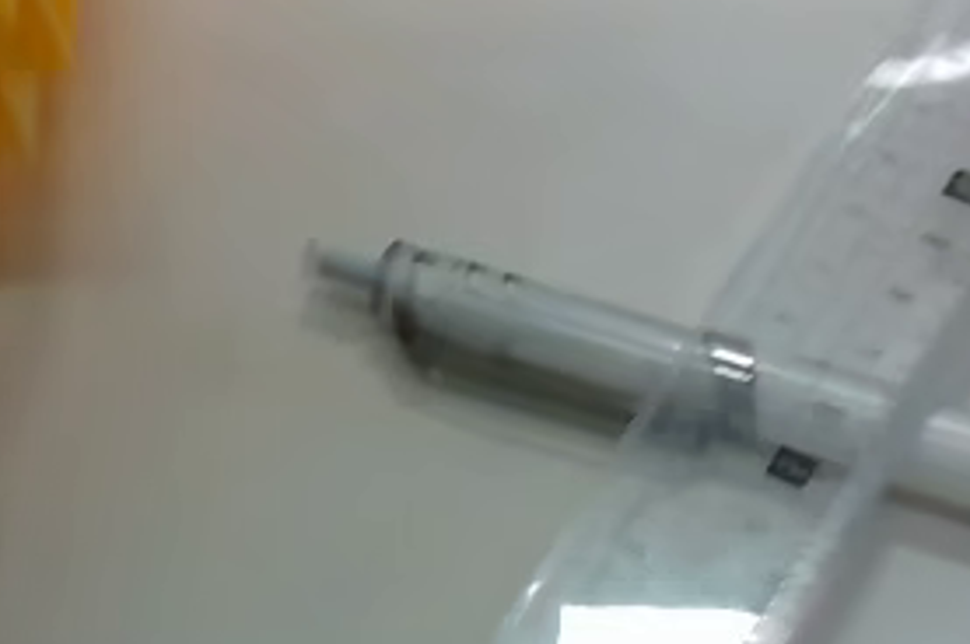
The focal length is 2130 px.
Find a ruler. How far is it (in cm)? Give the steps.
Pixel: (649, 635)
Edges: (726, 291), (925, 416)
Size in pixels = sqrt((925 - 726)^2 + (416 - 291)^2) = 235 px
Real size ≈ 3.0 cm
Depth = focal length * real size / size in pixels = 2130 * 3.0 / 235 = 27.2 cm
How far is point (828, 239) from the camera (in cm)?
28.1
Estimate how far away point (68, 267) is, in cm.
31.0
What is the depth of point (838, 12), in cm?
30.6
